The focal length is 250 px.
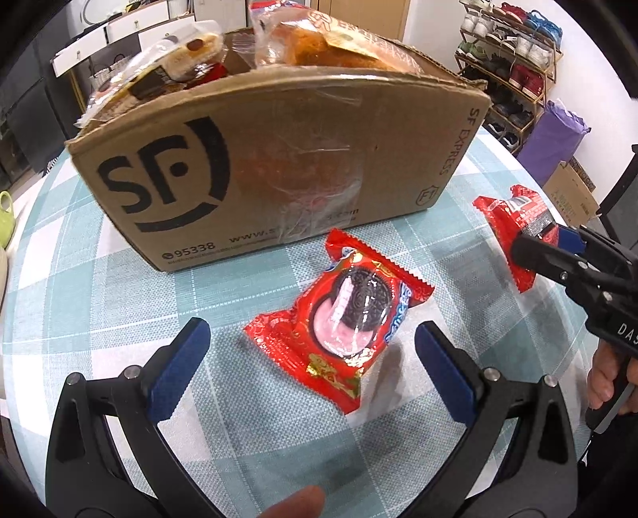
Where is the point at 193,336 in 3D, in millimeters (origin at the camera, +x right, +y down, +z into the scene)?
(-49, 36, 90)

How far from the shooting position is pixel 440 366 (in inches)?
3.20

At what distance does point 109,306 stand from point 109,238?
55 mm

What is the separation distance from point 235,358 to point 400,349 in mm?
87

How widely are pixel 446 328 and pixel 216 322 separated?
0.426 feet

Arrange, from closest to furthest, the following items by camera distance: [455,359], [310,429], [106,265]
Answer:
1. [455,359]
2. [310,429]
3. [106,265]

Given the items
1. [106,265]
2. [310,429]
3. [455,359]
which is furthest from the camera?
[106,265]

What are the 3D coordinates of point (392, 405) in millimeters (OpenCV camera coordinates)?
(41, 80, 103)

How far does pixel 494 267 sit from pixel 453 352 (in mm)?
105

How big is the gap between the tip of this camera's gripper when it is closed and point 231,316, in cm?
4.4

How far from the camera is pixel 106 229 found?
0.459 feet

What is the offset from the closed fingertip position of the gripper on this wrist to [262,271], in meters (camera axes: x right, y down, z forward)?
(-0.028, -0.023, 0.007)

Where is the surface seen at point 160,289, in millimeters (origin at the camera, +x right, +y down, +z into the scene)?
(-90, 23, 125)

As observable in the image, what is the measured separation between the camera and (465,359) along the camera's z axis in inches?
2.80

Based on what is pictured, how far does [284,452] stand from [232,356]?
5.7 centimetres

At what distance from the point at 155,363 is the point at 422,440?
13.1cm

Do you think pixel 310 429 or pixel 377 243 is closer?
pixel 310 429

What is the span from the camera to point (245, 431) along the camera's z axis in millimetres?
92

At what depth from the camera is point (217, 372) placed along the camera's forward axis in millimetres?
107

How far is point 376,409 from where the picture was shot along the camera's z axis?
10.3 cm

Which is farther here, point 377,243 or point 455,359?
point 377,243

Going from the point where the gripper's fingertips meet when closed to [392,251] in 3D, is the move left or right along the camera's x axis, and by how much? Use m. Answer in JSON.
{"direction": "right", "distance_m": 0.051}

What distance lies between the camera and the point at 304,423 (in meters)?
0.098

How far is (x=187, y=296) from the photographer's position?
0.411ft

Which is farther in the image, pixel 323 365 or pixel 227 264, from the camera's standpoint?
pixel 227 264

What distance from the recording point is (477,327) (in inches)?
4.74

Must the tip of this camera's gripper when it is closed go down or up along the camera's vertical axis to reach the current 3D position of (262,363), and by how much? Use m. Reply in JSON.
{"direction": "down", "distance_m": 0.022}
